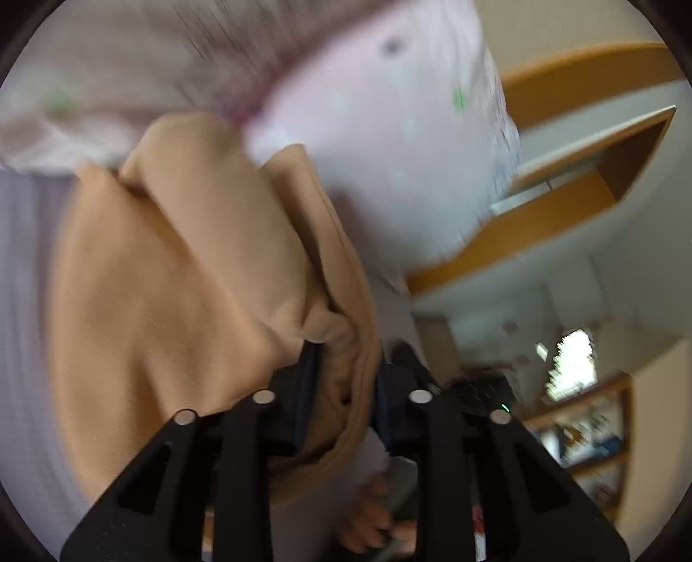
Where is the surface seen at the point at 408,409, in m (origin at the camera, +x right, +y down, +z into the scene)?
(0.020, 0.039, 0.072)

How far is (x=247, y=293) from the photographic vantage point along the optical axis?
0.10 metres

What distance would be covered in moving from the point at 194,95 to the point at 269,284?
0.494ft

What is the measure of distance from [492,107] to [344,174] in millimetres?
192

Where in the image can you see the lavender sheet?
(26,303)

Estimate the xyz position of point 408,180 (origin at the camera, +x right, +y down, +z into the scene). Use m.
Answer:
(0.063, -0.098, 0.240)

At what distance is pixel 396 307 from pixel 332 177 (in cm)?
37.6

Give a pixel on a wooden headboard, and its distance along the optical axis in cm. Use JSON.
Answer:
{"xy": [563, 204], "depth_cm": 109.2}

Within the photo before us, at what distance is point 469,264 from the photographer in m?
1.46

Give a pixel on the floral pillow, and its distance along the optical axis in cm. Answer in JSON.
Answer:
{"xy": [389, 143], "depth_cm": 20.2}

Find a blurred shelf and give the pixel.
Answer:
(597, 436)

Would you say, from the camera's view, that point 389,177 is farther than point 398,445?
Yes

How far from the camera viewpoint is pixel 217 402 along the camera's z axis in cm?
10.1

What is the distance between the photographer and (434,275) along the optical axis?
1593 millimetres

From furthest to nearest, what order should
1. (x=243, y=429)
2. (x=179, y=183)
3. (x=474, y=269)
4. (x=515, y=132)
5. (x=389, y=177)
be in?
1. (x=474, y=269)
2. (x=515, y=132)
3. (x=389, y=177)
4. (x=179, y=183)
5. (x=243, y=429)

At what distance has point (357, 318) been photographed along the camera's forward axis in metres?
0.11

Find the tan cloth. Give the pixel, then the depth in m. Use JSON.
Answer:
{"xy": [182, 276], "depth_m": 0.122}

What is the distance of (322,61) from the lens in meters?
0.15

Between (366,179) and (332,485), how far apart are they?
31.5cm

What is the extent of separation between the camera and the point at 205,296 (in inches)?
4.79

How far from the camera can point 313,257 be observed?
114mm

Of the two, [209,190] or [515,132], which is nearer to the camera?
[209,190]
